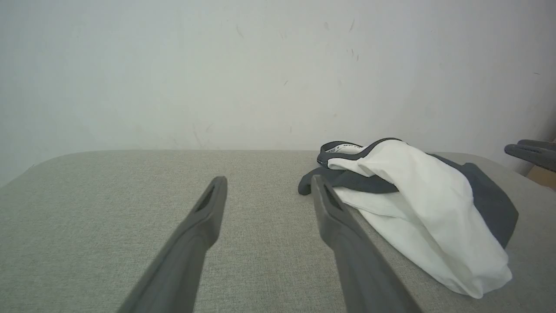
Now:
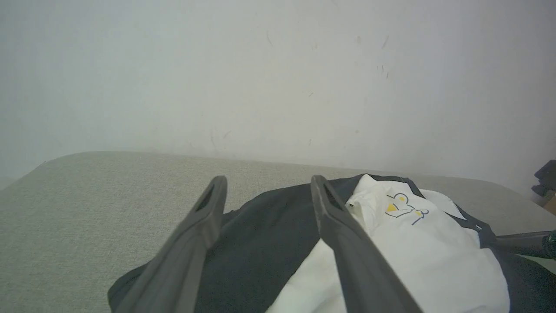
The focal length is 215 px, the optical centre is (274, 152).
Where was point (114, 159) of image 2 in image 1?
[99, 156]
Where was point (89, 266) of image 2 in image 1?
[75, 245]
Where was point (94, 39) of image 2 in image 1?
[71, 43]
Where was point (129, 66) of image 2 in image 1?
[107, 67]
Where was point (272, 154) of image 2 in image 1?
[256, 143]
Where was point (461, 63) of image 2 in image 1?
[429, 41]
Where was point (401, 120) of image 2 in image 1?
[376, 101]
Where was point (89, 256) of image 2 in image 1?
[75, 237]
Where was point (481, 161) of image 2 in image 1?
[459, 136]
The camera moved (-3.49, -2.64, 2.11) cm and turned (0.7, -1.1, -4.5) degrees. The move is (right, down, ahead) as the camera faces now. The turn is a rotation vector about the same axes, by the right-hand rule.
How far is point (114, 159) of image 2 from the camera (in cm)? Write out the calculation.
In image 1: (99, 156)
Lens distortion: small
Without the rotation = (99, 156) rotated by (-0.7, 1.1, 4.5) degrees = (106, 145)
Shift in y = 145 − 159 = -14 px
Pixels from centre = 145 − 152 = -7 px
Depth = (focal length × move down − pixels from centre × move ahead) / shift = (215 × (-2.64) − (-7) × 2.11) / (-14) = (-567.6 − (-14.77)) / (-14) = -552.83 / (-14) = 39.5 cm
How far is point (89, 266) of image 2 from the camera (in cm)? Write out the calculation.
In image 1: (75, 245)
Lens distortion: too large to triangulate
Depth by eye ≈ 20.4 cm
